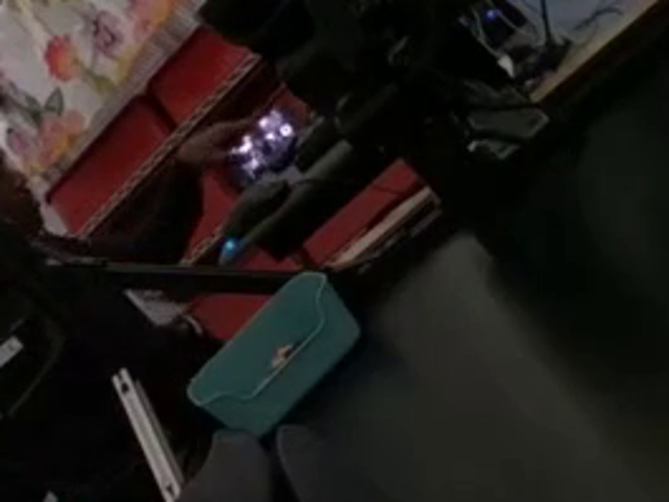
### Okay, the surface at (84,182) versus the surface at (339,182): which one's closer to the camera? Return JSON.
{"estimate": "surface at (339,182)"}

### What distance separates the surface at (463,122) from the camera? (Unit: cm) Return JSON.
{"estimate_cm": 79.8}

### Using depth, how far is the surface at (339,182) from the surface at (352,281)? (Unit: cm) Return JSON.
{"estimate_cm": 33.1}

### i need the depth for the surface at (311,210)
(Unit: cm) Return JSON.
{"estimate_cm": 110.8}

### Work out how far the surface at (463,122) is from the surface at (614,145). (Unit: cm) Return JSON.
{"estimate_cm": 17.6}

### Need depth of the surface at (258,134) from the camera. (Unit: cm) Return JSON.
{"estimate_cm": 150.9}

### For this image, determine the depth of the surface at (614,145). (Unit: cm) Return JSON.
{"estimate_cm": 65.0}

